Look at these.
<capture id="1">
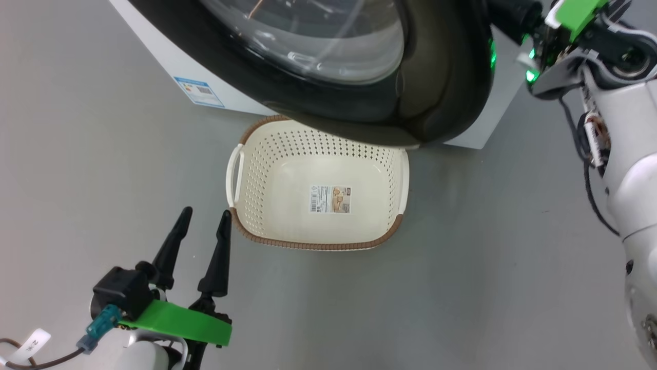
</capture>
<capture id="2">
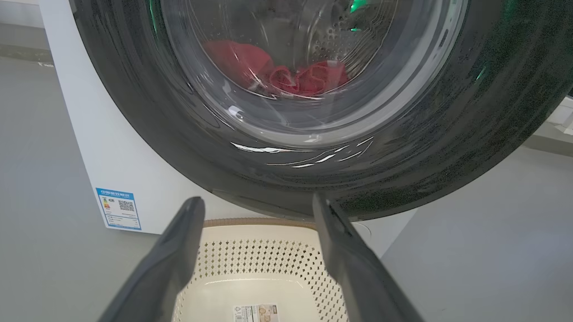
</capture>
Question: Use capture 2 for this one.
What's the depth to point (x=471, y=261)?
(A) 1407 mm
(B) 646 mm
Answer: (B) 646 mm

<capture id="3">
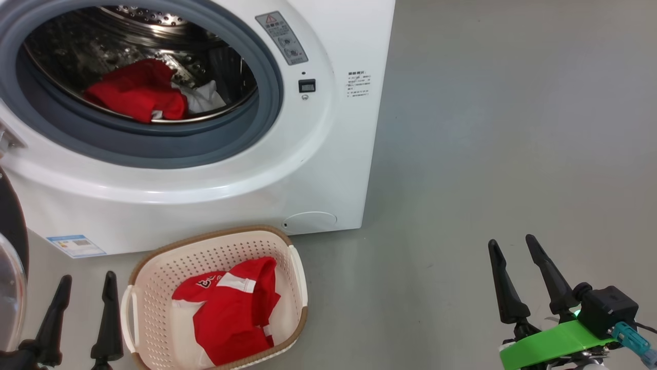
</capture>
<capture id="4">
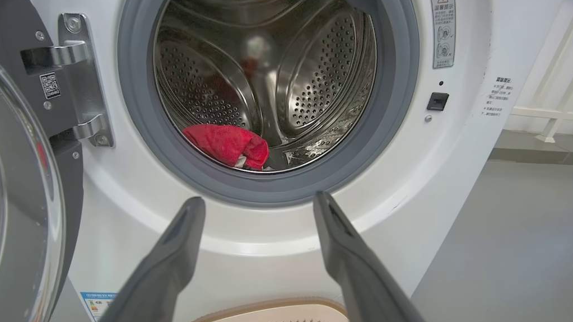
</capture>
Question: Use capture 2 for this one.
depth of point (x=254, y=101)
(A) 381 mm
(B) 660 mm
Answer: (A) 381 mm

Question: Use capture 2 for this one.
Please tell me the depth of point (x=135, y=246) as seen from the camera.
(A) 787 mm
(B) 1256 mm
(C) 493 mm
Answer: (C) 493 mm

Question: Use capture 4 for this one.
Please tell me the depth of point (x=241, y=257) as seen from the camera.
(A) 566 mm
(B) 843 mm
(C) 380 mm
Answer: (C) 380 mm

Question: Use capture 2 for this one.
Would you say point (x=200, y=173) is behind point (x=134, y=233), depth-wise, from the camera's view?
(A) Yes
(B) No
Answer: (B) No

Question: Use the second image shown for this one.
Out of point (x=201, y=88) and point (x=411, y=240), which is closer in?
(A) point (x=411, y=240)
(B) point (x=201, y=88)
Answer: (B) point (x=201, y=88)

